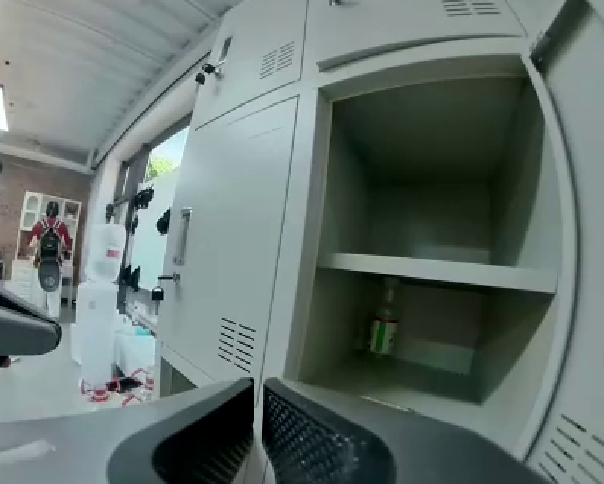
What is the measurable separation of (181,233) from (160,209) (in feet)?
6.734

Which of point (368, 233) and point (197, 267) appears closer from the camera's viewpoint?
point (197, 267)

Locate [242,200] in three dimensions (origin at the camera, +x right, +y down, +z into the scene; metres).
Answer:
(-0.082, -0.060, 0.314)

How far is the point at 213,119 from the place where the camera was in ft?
1.316

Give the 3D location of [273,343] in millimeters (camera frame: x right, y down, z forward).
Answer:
(-31, 117, 248)

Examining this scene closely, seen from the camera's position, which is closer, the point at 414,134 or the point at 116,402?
the point at 414,134

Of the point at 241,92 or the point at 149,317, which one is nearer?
the point at 241,92

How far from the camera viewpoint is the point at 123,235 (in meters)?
1.438

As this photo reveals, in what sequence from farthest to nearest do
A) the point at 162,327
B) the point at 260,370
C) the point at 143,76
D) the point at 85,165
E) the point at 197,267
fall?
the point at 85,165 > the point at 143,76 > the point at 162,327 > the point at 197,267 > the point at 260,370

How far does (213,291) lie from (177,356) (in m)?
0.163

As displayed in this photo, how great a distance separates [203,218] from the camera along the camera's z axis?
0.357 metres

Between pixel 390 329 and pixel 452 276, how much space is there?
0.330 meters

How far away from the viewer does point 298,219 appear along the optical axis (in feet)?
0.856

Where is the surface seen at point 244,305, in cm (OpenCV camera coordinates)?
(-7.3, 8.1, 28.0)

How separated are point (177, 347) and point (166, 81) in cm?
234.3

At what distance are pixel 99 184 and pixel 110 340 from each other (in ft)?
9.357

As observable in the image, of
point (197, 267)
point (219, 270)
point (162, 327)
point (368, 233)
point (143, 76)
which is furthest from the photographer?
point (143, 76)

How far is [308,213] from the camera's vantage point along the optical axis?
261 millimetres

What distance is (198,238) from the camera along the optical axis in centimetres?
35.4

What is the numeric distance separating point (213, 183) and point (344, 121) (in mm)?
235

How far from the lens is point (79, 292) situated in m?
1.111

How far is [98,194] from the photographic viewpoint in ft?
8.909

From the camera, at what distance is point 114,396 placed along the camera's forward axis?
653mm
